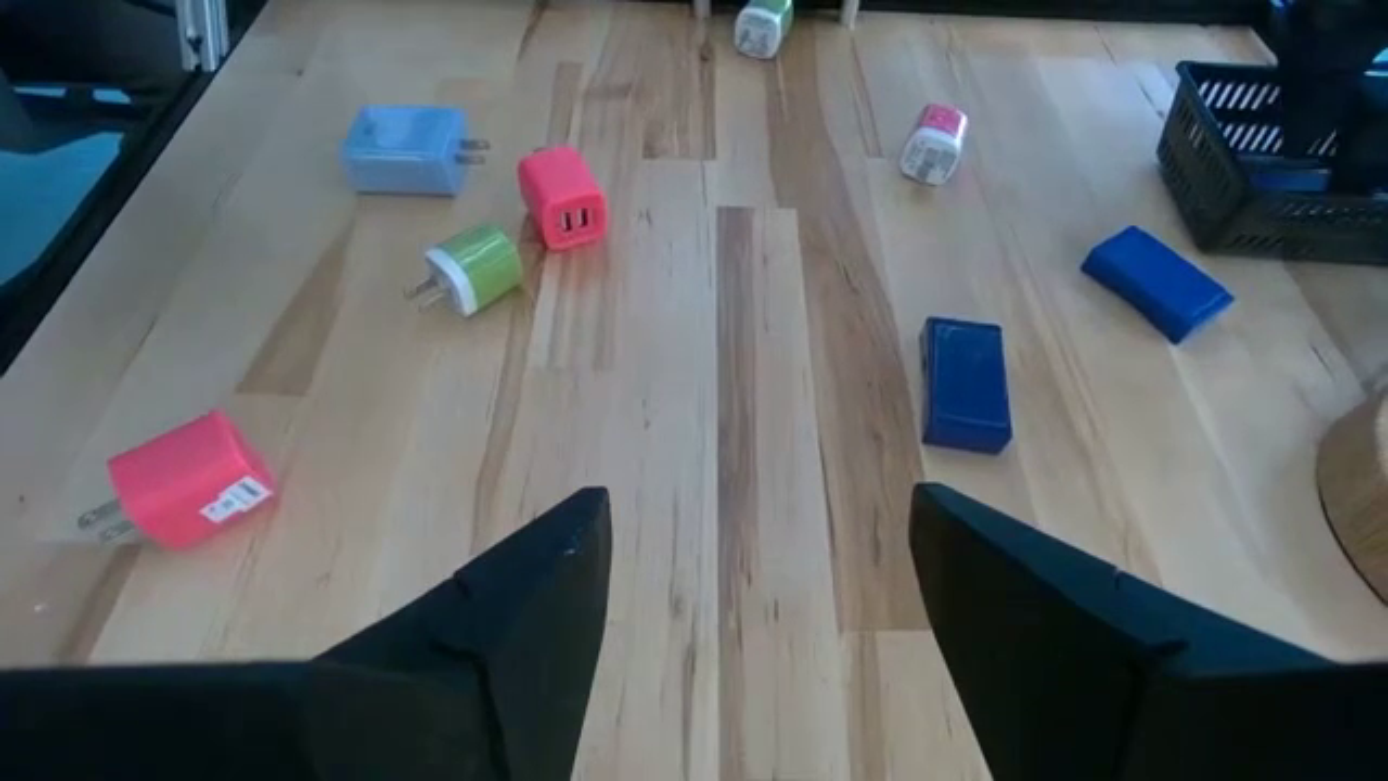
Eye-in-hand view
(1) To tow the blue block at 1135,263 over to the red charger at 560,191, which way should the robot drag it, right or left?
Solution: left
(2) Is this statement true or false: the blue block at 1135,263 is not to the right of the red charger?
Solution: false
